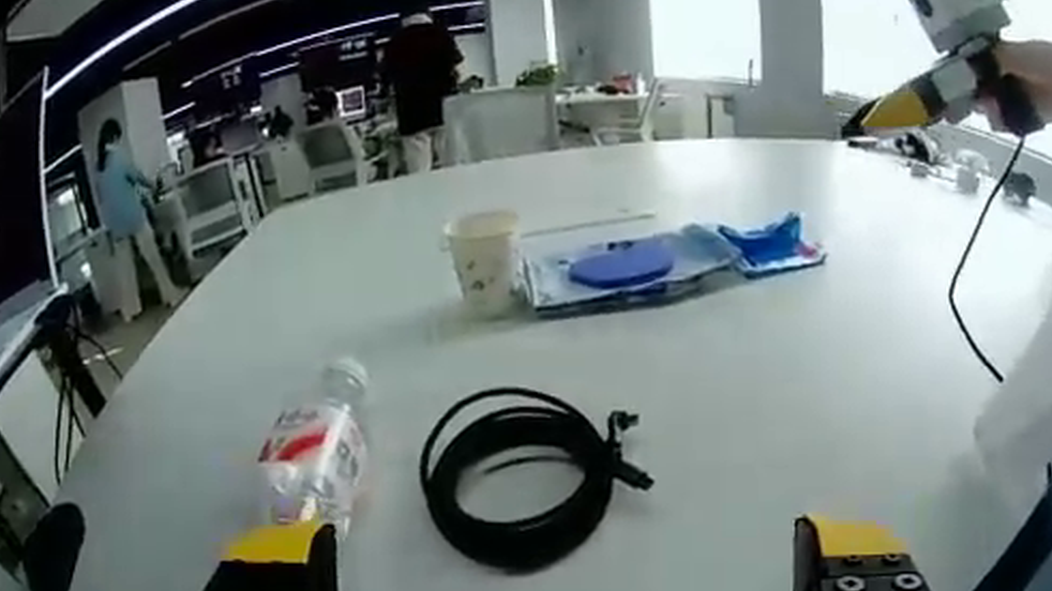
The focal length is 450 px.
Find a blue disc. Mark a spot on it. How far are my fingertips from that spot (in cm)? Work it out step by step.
Where the fingertips would meet: pixel (557, 502), depth ≈ 12.4 cm
Blue disc: pixel (633, 262), depth ≈ 44.8 cm
Ahead = object depth - fingertip depth = 44.8 - 12.4 = 32.4 cm
Right of the fingertips ≈ 7.0 cm
Down from the fingertips ≈ -11.6 cm
Straight-line distance = √(ahead² + right² + down²) = √(32.4² + 7.0² + (-11.6)²) = 35.1 cm
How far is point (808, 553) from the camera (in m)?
0.09
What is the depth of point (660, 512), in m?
0.22
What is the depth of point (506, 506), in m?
0.23
